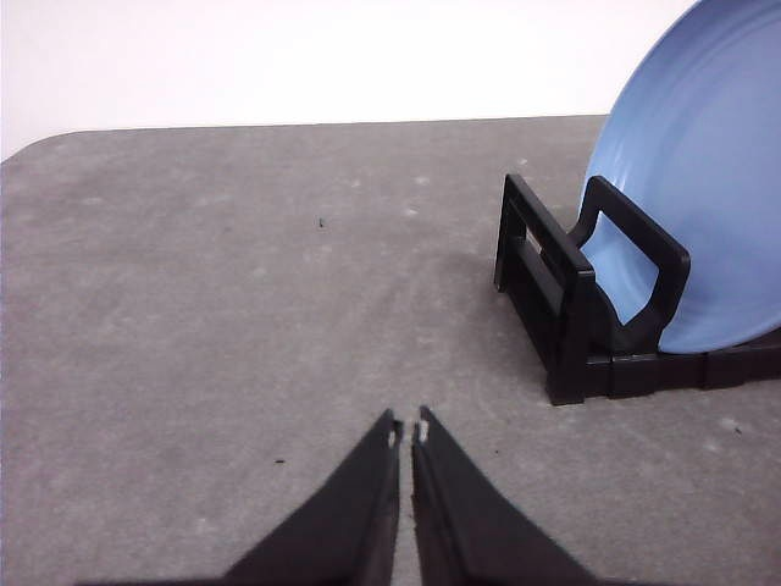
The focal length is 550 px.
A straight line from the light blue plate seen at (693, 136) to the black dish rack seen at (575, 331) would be 155 mm long.
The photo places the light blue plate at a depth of 326 mm.
